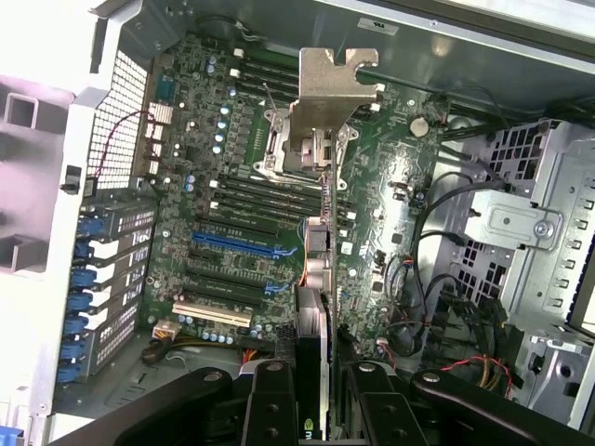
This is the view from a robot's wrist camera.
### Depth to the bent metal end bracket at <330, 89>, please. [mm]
Roughly 114mm from the viewpoint.

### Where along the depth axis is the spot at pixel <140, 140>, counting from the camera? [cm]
Looks like 35.8cm.

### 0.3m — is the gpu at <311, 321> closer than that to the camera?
Yes

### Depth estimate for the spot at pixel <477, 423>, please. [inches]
Depth: 3.4in.

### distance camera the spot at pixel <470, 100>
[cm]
About 39.1cm.

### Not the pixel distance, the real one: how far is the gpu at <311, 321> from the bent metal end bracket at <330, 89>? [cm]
Approximately 8.2cm.

